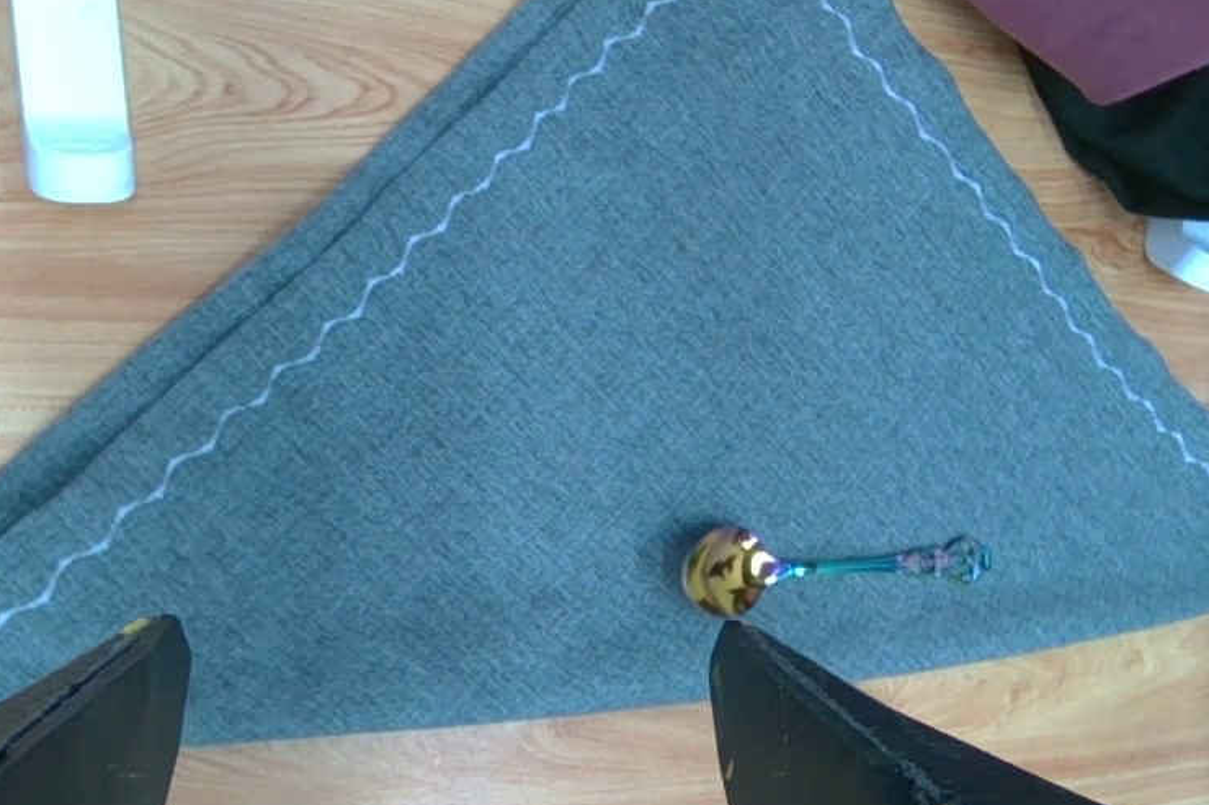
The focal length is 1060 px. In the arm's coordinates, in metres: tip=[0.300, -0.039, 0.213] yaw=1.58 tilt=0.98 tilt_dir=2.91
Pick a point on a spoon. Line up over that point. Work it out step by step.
Spoon: pixel (827, 567)
Where the gripper would land: (237, 610)
Offset right in the image ≈ 0.232 m
Offset up in the image ≈ 0.017 m
Image right, in the arm's axes = (cos(yaw), sin(yaw)) = (cos(1.58), sin(1.58)) = (-0.009, 1.000)
Image up, in the arm's axes = (-sin(yaw), cos(yaw)) = (-1.000, -0.009)
Move = offset right · image right + offset up · image up = 0.232 · (-0.009, 1.000) + 0.017 · (-1.000, -0.009) = (-0.019, 0.232) m
Goal = tip + move = (0.300, -0.039) + (-0.019, 0.232) = (0.281, 0.193) m
Distance to move = √((-0.019)² + 0.232²) = 0.233 m
Lined up before the move (within 0.02 m)? 0.233 ≥ 0.02, so no
